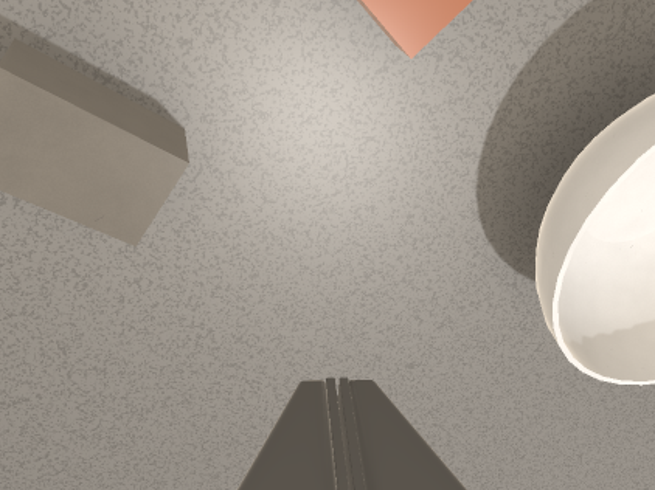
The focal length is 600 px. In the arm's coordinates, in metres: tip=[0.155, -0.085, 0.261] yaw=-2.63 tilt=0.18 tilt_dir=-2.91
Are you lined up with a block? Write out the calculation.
Block: pixel (72, 146)
Spot straight below the gripper: (214, 34)
Error right in the image ≈ -0.062 m
Error up in the image ≈ -0.032 m
Image right, in the arm's axes = (cos(yaw), sin(yaw)) = (cos(-2.63), sin(-2.63)) = (-0.872, -0.490)
Image up, in the arm's axes = (-sin(yaw), cos(yaw)) = (0.490, -0.872)
Move = error right × image right + error up × image up = -0.062 × (-0.872, -0.490) + (-0.032) × (0.490, -0.872) = (0.038, 0.058) m
Goal = tip + move = (0.155, -0.085) + (0.038, 0.058) = (0.193, -0.027) m
Length of the move = √(0.038² + 0.058²) = 0.069 m
Lined up (within 0.02 m)? 0.069 ≥ 0.02, so no
